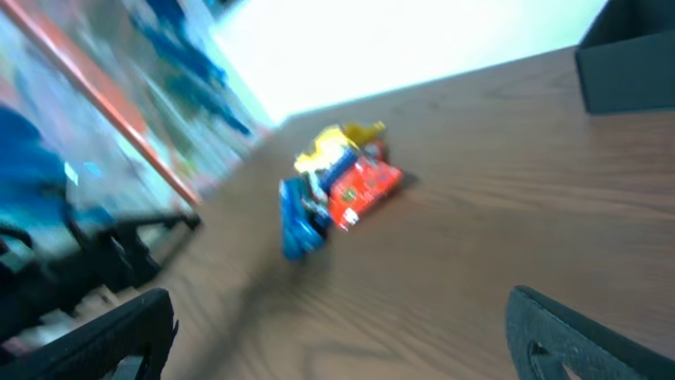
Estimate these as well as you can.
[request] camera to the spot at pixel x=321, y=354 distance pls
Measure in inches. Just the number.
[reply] 13.0
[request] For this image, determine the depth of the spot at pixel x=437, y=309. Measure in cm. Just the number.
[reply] 30.2
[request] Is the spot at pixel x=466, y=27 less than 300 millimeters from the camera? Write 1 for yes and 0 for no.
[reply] 0
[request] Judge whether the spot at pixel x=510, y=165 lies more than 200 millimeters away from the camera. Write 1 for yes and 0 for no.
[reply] 1
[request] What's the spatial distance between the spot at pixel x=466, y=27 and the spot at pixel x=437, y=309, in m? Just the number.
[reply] 0.544
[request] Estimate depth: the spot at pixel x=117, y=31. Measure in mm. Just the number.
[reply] 1042
